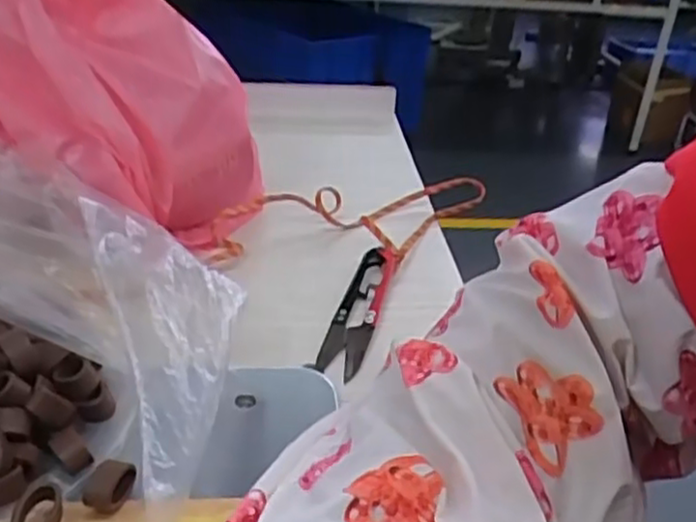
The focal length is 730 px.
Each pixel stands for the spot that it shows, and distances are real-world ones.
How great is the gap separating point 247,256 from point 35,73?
0.146m

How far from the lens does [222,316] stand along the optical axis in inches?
12.17

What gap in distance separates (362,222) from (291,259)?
0.052m

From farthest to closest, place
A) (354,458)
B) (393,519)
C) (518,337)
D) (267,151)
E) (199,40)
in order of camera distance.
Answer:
(267,151) → (199,40) → (518,337) → (354,458) → (393,519)

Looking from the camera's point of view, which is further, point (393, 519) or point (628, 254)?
point (628, 254)

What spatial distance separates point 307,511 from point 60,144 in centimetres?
25.9

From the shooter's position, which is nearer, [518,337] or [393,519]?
[393,519]

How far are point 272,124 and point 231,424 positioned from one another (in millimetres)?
340

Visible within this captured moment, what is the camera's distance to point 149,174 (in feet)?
1.263

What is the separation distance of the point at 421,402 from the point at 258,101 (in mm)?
451

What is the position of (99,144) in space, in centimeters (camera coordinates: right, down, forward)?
(-12.7, -6.0, 37.3)

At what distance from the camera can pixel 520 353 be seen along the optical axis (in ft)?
0.796

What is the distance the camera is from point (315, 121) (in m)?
0.619

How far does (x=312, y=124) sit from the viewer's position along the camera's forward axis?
61.0cm

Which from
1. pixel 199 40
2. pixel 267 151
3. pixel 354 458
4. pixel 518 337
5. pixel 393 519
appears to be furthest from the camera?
pixel 267 151

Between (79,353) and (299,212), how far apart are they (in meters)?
0.195

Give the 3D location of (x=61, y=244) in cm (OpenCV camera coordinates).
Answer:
(-12.8, -0.8, 32.6)

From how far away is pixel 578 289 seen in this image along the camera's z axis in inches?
9.73

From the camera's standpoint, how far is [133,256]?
0.315 metres

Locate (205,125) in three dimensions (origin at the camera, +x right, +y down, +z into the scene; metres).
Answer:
(-0.081, -0.077, 0.415)

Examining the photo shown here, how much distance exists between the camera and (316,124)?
611mm

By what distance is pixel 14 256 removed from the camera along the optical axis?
1.040 feet

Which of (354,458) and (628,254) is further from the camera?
(628,254)
